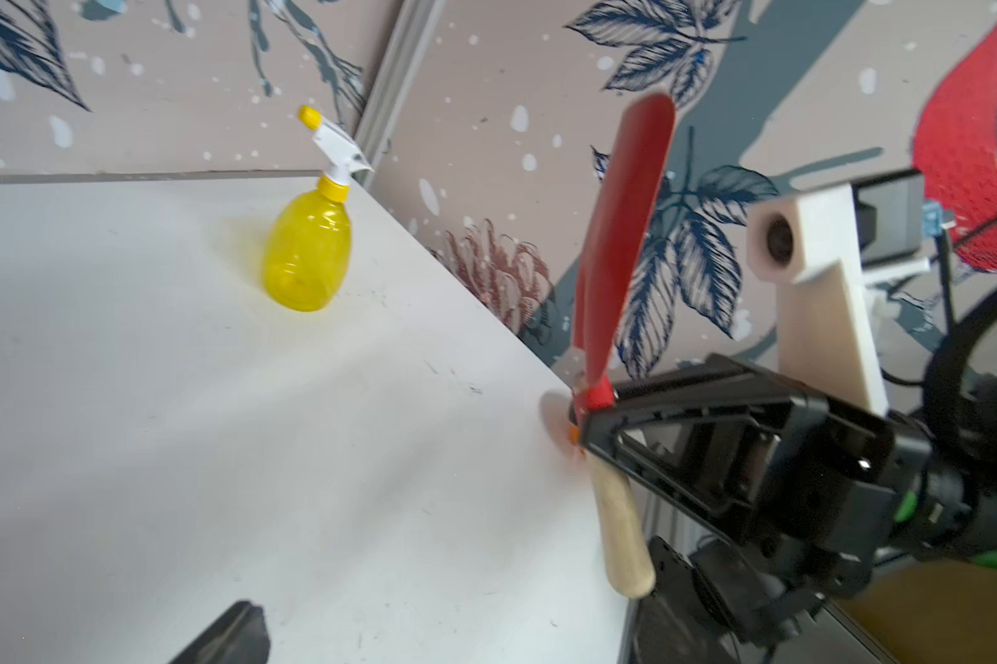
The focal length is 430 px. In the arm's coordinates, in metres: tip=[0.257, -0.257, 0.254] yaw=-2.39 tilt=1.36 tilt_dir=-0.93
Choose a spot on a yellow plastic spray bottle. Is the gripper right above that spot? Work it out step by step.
Yellow plastic spray bottle: at (311, 235)
Spot straight below the gripper: below the image
Gap right in the image: about -0.089 m
Gap up in the image: about 0.382 m
Image right, in the arm's axes = (cos(yaw), sin(yaw)) = (cos(-2.39), sin(-2.39)) = (-0.731, -0.683)
Image up, in the arm's axes = (-sin(yaw), cos(yaw)) = (0.683, -0.731)
Move = gap right * image right + gap up * image up = -0.089 * (-0.731, -0.683) + 0.382 * (0.683, -0.731) = (0.326, -0.218) m
Goal = tip + move = (0.257, -0.257) + (0.326, -0.218) = (0.583, -0.475) m
Length of the move = sqrt(0.326^2 + (-0.218)^2) = 0.392 m
Lined up (within 0.02 m)? 0.392 >= 0.02, so no
